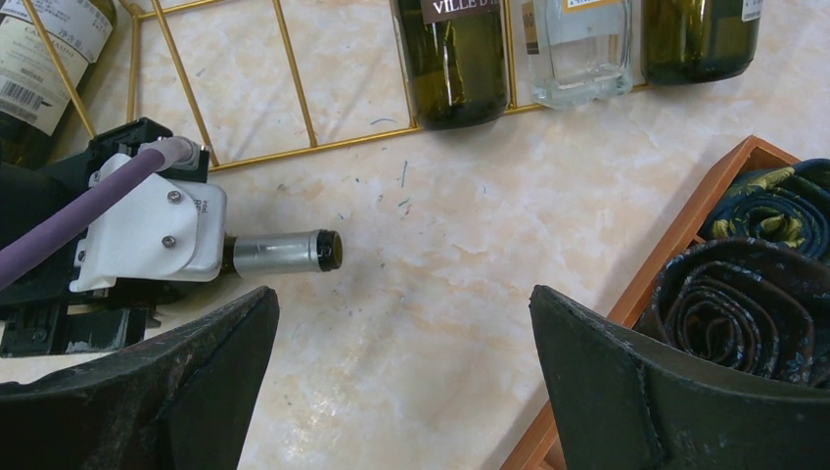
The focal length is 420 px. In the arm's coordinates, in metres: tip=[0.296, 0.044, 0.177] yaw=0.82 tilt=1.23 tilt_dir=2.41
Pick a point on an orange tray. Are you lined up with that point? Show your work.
Orange tray: pixel (756, 156)
Where the gripper would land, going straight down: (422, 348)
Gap right in the image ≈ 0.229 m
Gap up in the image ≈ 0.118 m
Image right, in the arm's axes = (cos(yaw), sin(yaw)) = (cos(0.82), sin(0.82)) = (0.682, 0.731)
Image up, in the arm's axes = (-sin(yaw), cos(yaw)) = (-0.731, 0.682)
Move = gap right · image right + gap up · image up = 0.229 · (0.682, 0.731) + 0.118 · (-0.731, 0.682) = (0.070, 0.248) m
Target = tip + move = (0.296, 0.044) + (0.070, 0.248) = (0.366, 0.292) m
Distance to move = √(0.070² + 0.248²) = 0.258 m
Lined up (within 0.02 m)? 0.258 ≥ 0.02, so no
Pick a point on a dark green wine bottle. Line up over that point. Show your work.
Dark green wine bottle: pixel (699, 31)
Where the gripper would land, going straight down: (422, 348)
Gap right in the image ≈ 0.198 m
Gap up in the image ≈ 0.205 m
Image right, in the arm's axes = (cos(yaw), sin(yaw)) = (cos(0.82), sin(0.82)) = (0.682, 0.731)
Image up, in the arm's axes = (-sin(yaw), cos(yaw)) = (-0.731, 0.682)
Move = gap right · image right + gap up · image up = 0.198 · (0.682, 0.731) + 0.205 · (-0.731, 0.682) = (-0.015, 0.285) m
Target = tip + move = (0.296, 0.044) + (-0.015, 0.285) = (0.281, 0.329) m
Distance to move = √((-0.015)² + 0.285²) = 0.285 m
Lined up before moving (within 0.02 m)? 0.285 ≥ 0.02, so no
